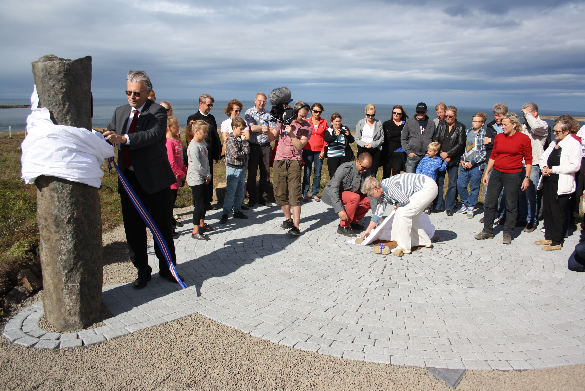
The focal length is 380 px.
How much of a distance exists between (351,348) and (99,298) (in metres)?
2.41

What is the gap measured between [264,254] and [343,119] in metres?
63.8

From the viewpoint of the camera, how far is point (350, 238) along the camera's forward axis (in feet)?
21.0

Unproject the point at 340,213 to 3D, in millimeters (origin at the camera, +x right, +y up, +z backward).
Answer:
(801, -306, -6305)

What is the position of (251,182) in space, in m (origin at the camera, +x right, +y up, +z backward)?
(-0.89, 0.28, -8.14)

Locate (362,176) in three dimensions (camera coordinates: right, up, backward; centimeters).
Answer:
(120, 33, -652)

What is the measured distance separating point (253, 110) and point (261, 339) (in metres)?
5.71

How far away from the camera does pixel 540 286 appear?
4.71m

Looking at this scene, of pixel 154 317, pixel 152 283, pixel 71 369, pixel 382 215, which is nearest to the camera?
pixel 71 369

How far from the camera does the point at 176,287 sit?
14.4ft

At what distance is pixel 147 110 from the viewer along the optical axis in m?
3.96

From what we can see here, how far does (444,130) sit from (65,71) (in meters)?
7.07

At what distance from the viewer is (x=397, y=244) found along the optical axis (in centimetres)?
579

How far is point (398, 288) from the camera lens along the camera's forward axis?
15.0ft

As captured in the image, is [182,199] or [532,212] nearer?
[532,212]

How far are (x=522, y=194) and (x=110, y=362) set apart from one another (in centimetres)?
715

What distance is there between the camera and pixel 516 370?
10.3 feet

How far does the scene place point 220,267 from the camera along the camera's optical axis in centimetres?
499

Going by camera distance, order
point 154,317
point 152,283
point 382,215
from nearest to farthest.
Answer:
point 154,317 < point 152,283 < point 382,215

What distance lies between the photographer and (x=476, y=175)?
7.82 metres

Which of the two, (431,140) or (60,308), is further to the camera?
(431,140)

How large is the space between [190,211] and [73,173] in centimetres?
448

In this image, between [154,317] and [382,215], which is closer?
[154,317]
